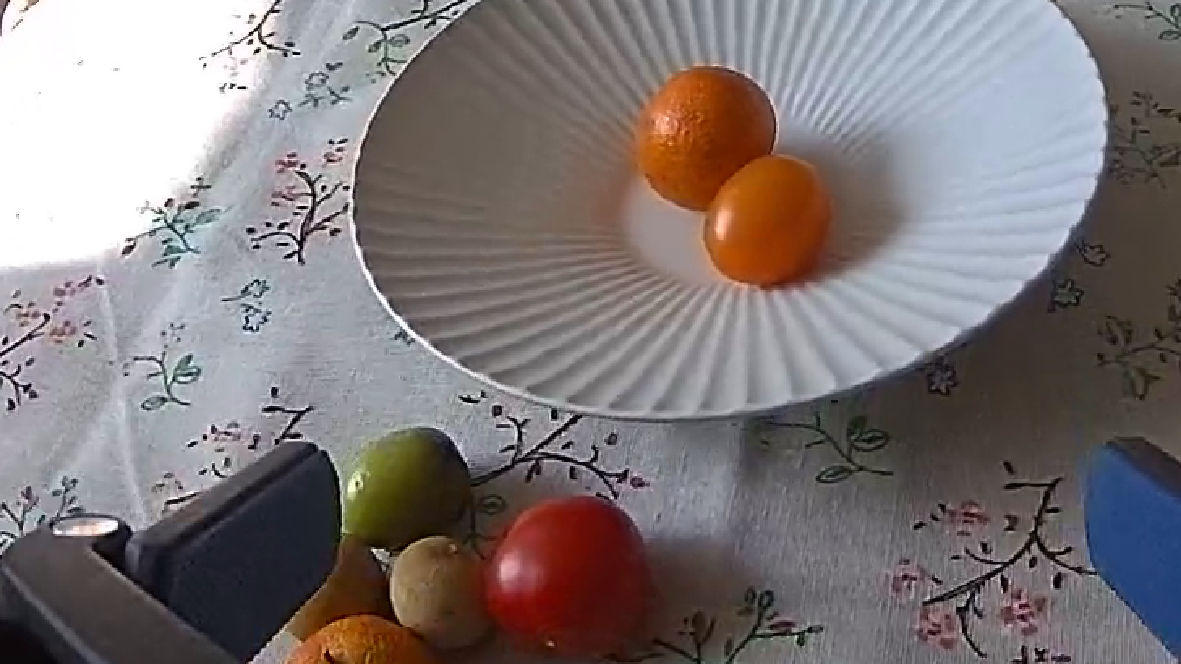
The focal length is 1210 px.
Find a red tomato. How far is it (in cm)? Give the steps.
Location: (572, 567)
Opposite edges: (486, 578), (650, 578)
Apparent size = 650 − 486 = 164 px
Physical size ≈ 3.6 cm
Distance = focal length × physical size / apparent size = 1210 × 3.6 / 164 = 26.6 cm
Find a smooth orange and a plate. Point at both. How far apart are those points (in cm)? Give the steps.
Smooth orange: at (707, 120), depth ≈ 33.2 cm
Plate: at (942, 91), depth ≈ 35.4 cm
Offset in the image plane ≈ 7.0 cm
Depth offset = 35.4 − 33.2 = 2.2 cm
Total distance = √(offset in the image plane² + depth offset²) = √(7.0² + 2.2²) = 7.3 cm
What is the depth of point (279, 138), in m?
0.419
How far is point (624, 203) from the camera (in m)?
0.359
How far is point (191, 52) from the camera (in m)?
0.457
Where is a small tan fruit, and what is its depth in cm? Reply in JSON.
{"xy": [438, 588], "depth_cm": 25.4}
